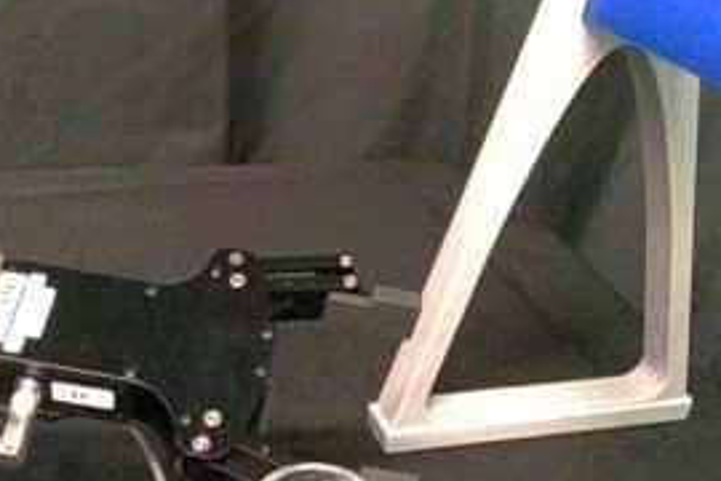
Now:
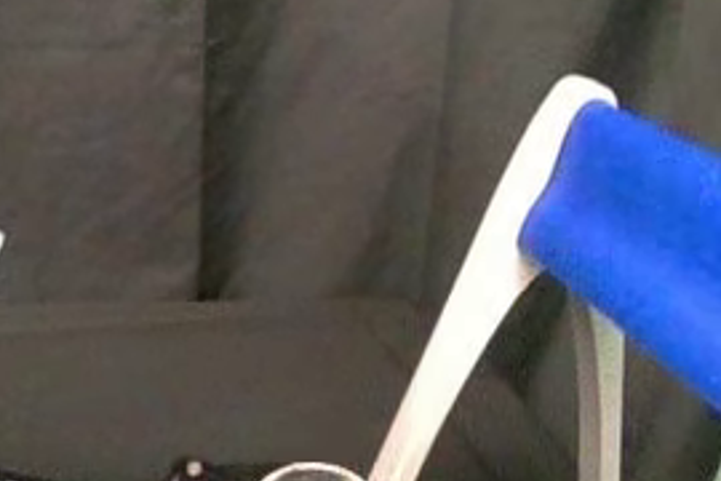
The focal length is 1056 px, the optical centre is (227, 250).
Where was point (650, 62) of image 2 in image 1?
out of view
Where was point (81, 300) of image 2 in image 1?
[106, 167]
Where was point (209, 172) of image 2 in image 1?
[236, 25]
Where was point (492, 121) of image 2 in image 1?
out of view
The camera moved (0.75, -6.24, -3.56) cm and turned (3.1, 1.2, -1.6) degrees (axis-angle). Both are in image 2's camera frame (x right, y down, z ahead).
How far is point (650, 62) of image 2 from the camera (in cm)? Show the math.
Match in image 1: out of view, so can't triangulate
Estimated depth ≈ 81.5 cm
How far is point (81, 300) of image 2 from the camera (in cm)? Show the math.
Match in image 1: (106, 167)
Lens distortion: small
Corrected for the turn = (106, 167) rotated by (-3.1, -1.2, 1.6) degrees = (85, 221)
Disparity in y = 221 - 300 = -79 px
Pixels from centre = 221 - 250 = -29 px
Depth = (focal length · move down - pixels from centre · move ahead) / disparity = (1056 · (-6.24) - (-29) · (-3.56)) / (-79) = (-6589.44 - 103.24) / (-79) = -6692.68 / (-79) = 84.7 cm
